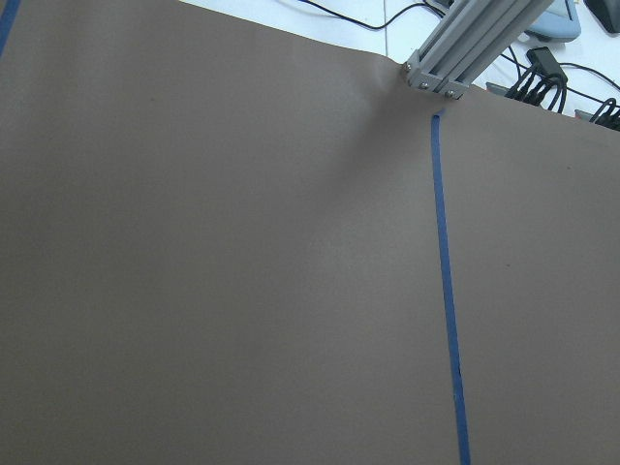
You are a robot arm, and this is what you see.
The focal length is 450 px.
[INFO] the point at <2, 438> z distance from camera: 0.27 metres
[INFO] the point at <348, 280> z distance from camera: 0.38 metres
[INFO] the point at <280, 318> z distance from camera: 0.35 metres
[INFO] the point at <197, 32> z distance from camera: 0.42 metres
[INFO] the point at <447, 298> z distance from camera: 0.40 metres
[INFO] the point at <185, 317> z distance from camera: 0.33 metres
